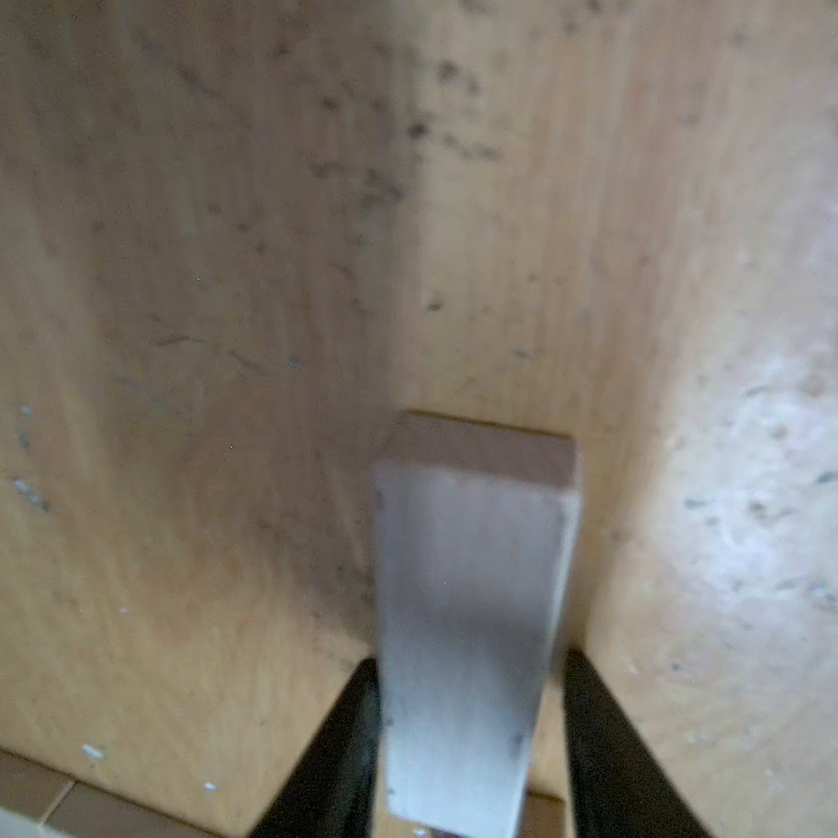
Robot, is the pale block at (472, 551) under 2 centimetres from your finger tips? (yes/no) No
